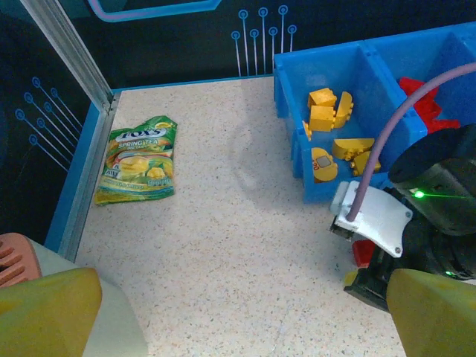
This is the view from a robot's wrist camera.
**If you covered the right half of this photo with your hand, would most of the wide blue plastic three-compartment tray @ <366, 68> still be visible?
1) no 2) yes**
1

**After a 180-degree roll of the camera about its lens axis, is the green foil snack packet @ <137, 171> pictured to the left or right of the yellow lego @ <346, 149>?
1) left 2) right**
2

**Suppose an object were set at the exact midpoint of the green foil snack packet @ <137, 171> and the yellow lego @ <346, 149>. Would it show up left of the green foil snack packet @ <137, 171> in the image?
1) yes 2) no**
2

